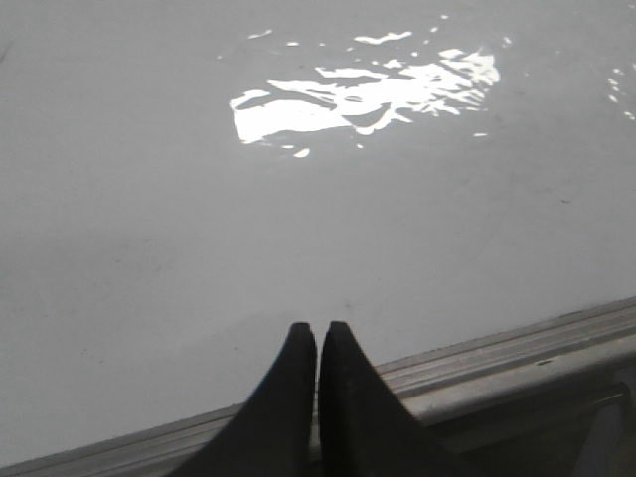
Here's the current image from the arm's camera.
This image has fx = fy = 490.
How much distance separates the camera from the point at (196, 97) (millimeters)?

165 millimetres

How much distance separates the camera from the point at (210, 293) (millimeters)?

152 millimetres

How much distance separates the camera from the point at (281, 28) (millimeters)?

181 millimetres

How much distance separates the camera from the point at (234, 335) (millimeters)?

150 millimetres

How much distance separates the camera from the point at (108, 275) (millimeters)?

148 millimetres

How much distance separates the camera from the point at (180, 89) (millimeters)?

164 millimetres

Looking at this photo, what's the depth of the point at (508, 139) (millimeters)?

192 millimetres

